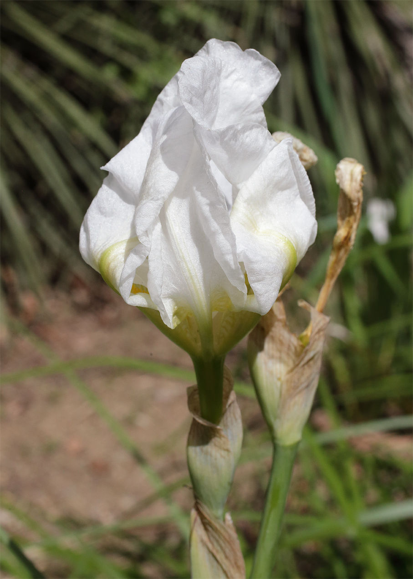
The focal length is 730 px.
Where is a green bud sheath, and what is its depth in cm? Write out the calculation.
Position in the image: (214, 448)
Opposite edges: (211, 511), (225, 367)
Span in pixels = √((225 - 211)² + (511 - 367)²) = 145 px
Real span ≈ 4.6 cm
Depth = focal length × real span / span in pixels = 730 × 4.6 / 145 = 23.2 cm
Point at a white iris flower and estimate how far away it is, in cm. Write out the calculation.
Position in the image: (202, 199)
Opposite edges: (170, 335), (239, 48)
Span in pixels = √((239 - 170)² + (335 - 48)²) = 295 px
Real span ≈ 8.7 cm
Depth = focal length × real span / span in pixels = 730 × 8.7 / 295 = 21.5 cm
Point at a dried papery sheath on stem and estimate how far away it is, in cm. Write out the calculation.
Position in the image: (301, 352)
Opposite edges: (269, 427), (357, 162)
Span in pixels = √((357 - 269)² + (427 - 162)²) = 279 px
Real span ≈ 9.4 cm
Depth = focal length × real span / span in pixels = 730 × 9.4 / 279 = 24.6 cm
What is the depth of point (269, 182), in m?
0.218
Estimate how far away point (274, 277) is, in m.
0.210
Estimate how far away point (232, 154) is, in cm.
21.0
